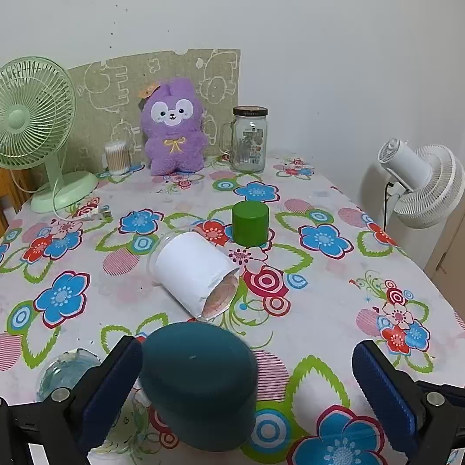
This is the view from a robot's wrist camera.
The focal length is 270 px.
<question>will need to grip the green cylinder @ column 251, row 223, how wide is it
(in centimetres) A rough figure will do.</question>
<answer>5</answer>
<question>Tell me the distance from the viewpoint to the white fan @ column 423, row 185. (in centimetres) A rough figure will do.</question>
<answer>63</answer>
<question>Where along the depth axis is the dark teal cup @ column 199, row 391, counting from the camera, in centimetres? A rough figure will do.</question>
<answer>11</answer>
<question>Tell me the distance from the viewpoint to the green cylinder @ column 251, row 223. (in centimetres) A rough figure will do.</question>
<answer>34</answer>
